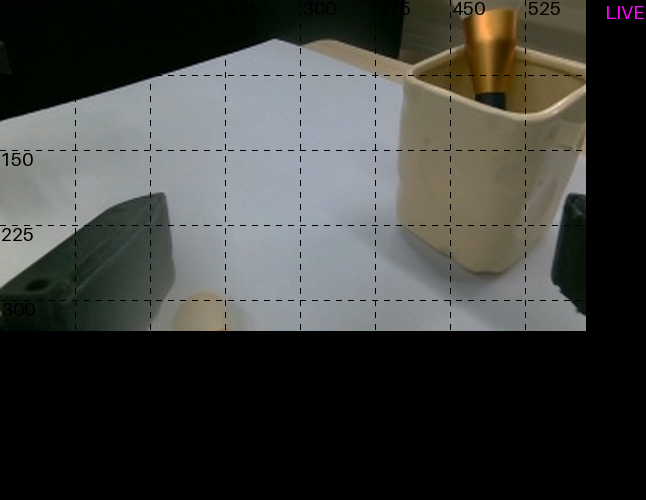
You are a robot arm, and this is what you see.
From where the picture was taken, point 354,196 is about 30.2 cm away.
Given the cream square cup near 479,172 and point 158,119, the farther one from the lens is point 158,119.
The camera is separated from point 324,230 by 27.7 cm.
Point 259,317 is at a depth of 22.6 cm.
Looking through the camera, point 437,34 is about 157.8 cm away.
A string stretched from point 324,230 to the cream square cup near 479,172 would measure 11.9 cm.
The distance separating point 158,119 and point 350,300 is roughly 30.9 cm.
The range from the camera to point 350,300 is 22.7 cm.
